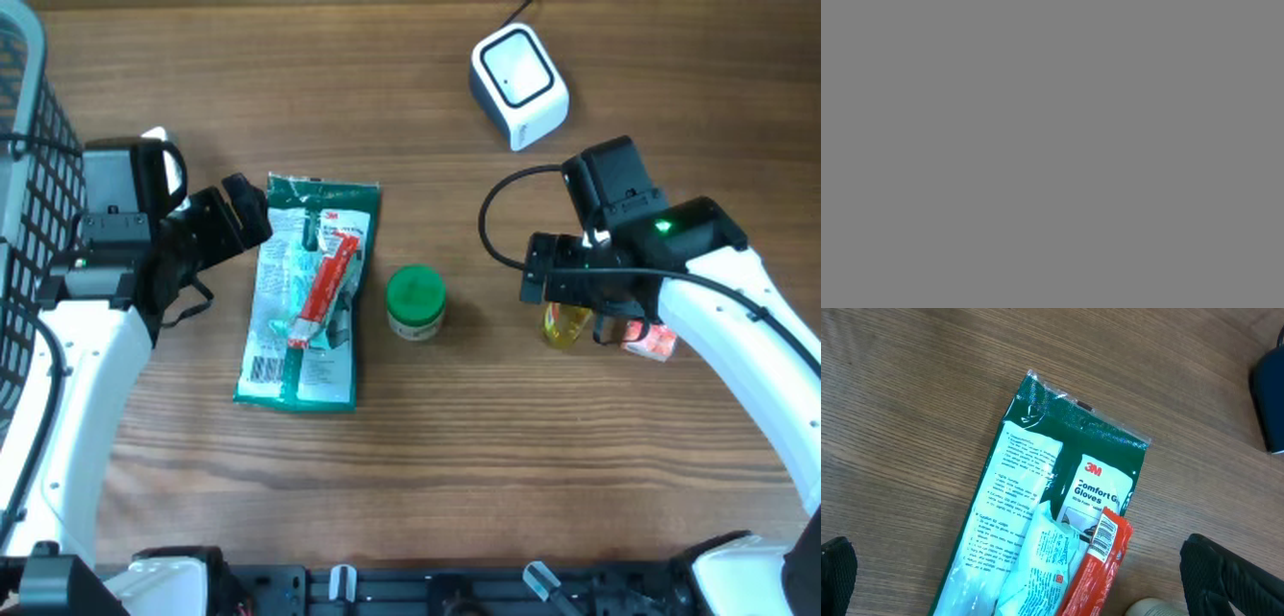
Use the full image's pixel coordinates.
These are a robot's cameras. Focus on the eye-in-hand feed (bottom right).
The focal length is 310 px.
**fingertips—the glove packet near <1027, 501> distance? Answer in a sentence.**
The distance separating the glove packet near <1027, 501> from the fingertips is 15.0cm.

